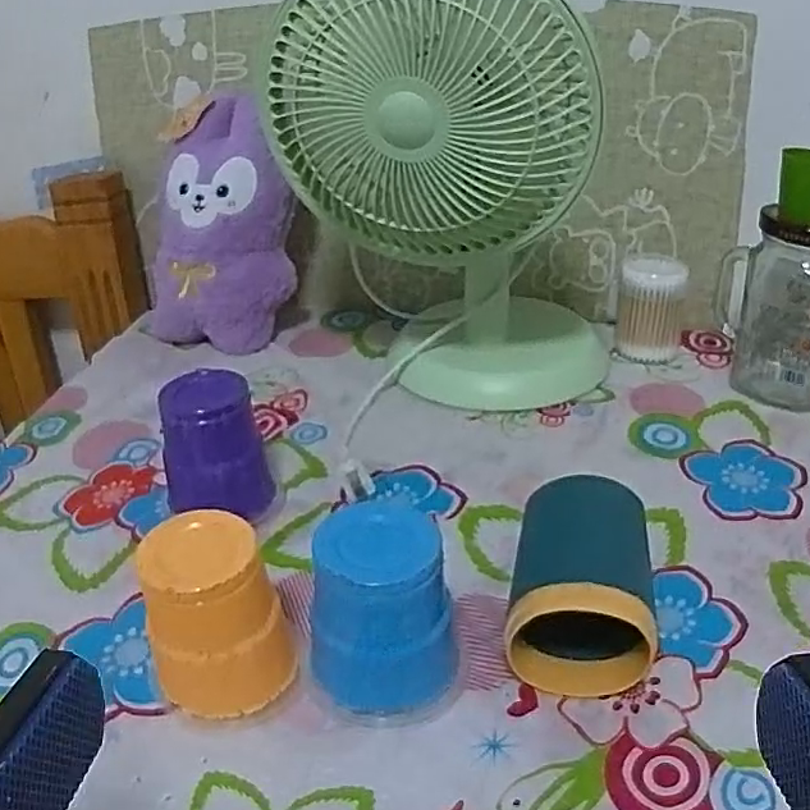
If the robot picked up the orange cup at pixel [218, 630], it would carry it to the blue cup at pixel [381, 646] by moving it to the right in the frame.
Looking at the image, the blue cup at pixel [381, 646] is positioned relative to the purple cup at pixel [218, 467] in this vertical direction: down.
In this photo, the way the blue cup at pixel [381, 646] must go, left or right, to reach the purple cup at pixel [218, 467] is left.
